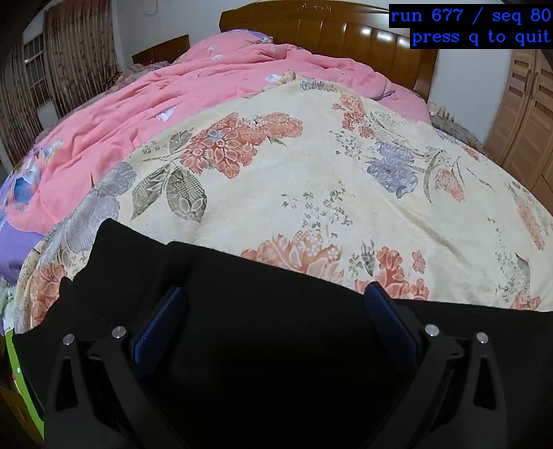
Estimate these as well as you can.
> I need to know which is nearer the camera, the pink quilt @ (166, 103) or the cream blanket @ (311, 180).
cream blanket
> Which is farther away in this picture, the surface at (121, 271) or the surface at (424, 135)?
surface at (424, 135)
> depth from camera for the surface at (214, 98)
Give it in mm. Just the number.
431
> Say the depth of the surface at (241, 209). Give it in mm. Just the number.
154
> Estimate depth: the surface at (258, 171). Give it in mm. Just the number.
181
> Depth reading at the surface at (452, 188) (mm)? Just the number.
177
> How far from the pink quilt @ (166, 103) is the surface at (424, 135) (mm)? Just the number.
596
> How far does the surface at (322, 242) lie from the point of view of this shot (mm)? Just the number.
136
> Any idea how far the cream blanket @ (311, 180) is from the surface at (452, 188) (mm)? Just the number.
168
